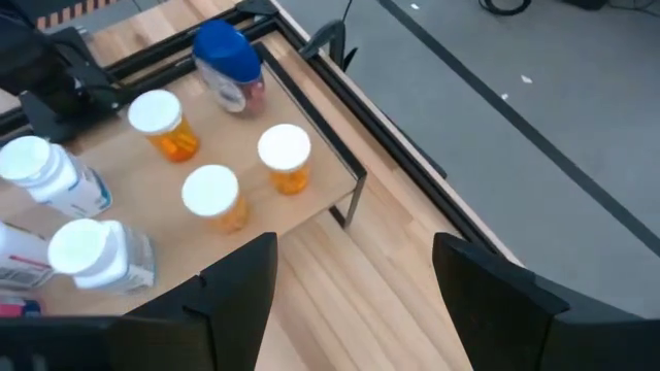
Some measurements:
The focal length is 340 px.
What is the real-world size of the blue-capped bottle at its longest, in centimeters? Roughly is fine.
Roughly 10 centimetres at its longest.
